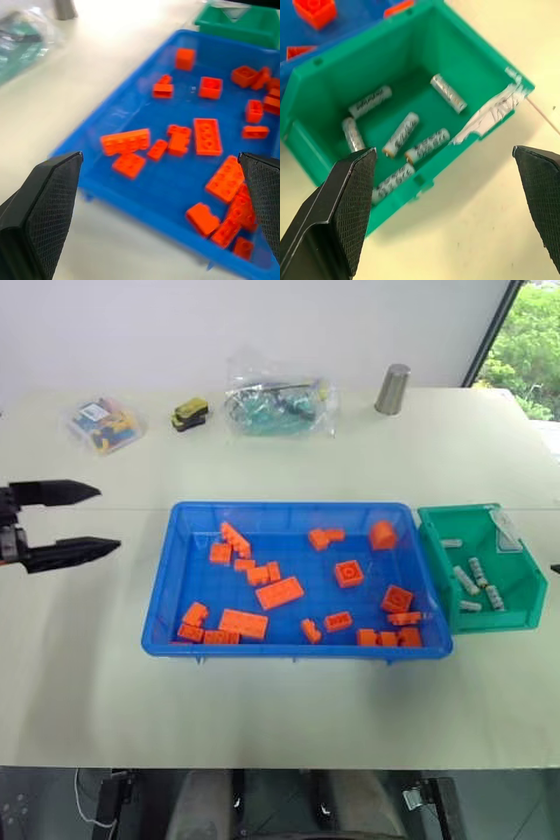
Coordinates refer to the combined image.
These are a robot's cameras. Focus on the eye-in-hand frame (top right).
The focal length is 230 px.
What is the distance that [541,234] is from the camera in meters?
0.081

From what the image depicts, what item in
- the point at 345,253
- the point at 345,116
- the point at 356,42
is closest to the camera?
the point at 345,253

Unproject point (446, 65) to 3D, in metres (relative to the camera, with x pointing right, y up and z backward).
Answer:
(0.028, 0.079, -0.242)

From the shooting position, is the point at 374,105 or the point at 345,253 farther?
the point at 374,105

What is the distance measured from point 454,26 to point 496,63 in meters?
0.051

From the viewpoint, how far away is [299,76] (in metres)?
0.156

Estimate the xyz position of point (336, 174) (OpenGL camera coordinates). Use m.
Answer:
(-0.026, -0.011, -0.070)

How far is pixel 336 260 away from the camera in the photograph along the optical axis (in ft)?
0.202

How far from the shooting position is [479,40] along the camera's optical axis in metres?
0.202

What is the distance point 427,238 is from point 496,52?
17.2cm

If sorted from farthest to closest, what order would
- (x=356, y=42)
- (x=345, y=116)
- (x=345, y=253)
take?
(x=345, y=116) > (x=356, y=42) > (x=345, y=253)

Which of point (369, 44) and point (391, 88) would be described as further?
point (391, 88)

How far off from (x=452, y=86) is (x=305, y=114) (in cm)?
15.1

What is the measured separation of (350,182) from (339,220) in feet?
0.040

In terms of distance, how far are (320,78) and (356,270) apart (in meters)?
0.143

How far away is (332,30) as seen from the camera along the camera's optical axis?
263 mm

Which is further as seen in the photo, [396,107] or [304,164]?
[396,107]

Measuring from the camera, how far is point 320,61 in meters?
0.165

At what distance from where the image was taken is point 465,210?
0.705ft

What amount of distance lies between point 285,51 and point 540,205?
0.907 ft

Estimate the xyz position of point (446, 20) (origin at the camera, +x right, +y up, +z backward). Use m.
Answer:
(0.024, 0.108, -0.208)

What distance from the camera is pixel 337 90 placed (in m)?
0.194

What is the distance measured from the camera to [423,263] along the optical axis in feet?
0.637
